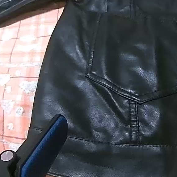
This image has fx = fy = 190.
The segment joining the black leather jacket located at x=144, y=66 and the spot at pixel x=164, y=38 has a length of 0.058 metres.
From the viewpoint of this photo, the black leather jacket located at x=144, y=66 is 0.216 metres away.
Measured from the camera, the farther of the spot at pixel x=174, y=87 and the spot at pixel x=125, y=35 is the spot at pixel x=125, y=35.
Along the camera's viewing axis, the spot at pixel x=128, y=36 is 0.244 metres out.
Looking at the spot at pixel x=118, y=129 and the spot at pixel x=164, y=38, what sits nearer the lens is the spot at pixel x=118, y=129.
